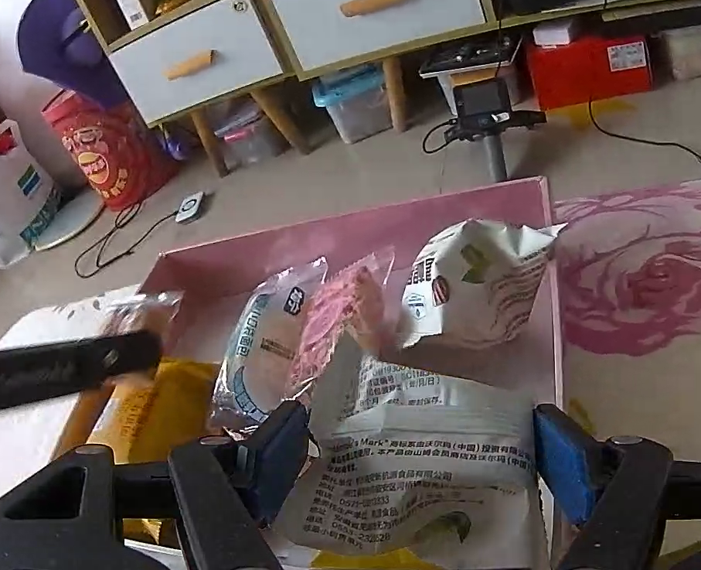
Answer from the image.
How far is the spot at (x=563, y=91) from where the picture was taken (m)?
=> Looks like 0.956 m.
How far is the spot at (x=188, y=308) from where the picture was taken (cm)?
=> The camera is 37.6 cm from the spot at (x=188, y=308).
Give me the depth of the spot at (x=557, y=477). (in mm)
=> Estimated at 105 mm.
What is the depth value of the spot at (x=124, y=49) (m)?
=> 1.070 m or so.
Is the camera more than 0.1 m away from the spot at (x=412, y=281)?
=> yep
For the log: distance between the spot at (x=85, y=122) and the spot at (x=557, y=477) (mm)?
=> About 1439 mm, straight-line.
